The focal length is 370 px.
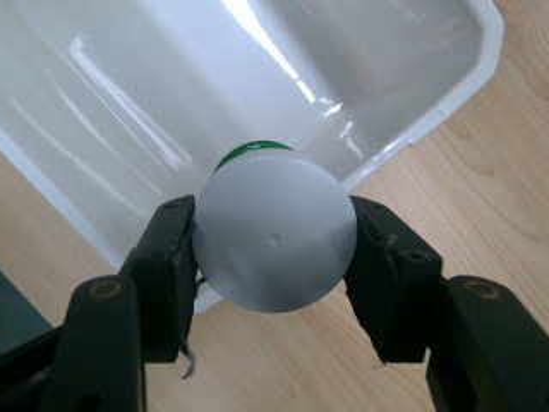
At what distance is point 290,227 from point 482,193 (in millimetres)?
252

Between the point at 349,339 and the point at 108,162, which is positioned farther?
the point at 349,339

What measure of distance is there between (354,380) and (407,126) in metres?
0.240

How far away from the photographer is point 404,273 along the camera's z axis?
7.4 centimetres

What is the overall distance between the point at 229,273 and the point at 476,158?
0.839 ft

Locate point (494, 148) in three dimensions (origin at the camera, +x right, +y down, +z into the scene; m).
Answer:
(0.159, -0.042, 0.285)

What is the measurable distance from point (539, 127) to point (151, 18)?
0.937ft

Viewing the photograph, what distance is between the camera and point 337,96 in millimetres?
269

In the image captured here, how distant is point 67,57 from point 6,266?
173 mm

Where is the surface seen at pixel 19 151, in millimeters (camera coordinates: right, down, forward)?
(-104, -22, 142)

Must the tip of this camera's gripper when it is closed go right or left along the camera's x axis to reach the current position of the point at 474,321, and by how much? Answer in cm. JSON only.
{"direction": "right", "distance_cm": 3.4}

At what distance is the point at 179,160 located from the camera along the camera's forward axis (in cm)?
27.1

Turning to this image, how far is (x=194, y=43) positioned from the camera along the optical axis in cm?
25.6

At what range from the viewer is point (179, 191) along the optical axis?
0.276m

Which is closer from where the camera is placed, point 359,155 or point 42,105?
point 359,155

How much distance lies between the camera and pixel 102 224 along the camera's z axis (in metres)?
0.157

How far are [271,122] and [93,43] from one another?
0.138 metres

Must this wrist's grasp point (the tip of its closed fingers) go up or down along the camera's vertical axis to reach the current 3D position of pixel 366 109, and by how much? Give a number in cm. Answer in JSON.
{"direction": "up", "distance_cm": 7.2}

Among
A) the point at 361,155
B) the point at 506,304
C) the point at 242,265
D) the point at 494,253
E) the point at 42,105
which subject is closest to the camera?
the point at 506,304

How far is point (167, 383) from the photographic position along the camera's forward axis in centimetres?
30.9

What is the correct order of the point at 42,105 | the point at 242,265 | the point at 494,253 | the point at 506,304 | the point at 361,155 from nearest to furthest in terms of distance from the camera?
the point at 506,304 < the point at 242,265 < the point at 361,155 < the point at 42,105 < the point at 494,253

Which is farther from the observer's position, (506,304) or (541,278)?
(541,278)

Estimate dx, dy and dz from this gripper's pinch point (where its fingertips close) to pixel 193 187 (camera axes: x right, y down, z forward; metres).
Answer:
(-0.060, -0.020, 0.164)

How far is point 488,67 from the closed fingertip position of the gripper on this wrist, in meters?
0.113

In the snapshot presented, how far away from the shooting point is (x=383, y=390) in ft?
1.055

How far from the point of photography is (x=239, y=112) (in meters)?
0.267

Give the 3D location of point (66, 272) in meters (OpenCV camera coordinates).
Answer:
(-0.168, 0.053, 0.285)
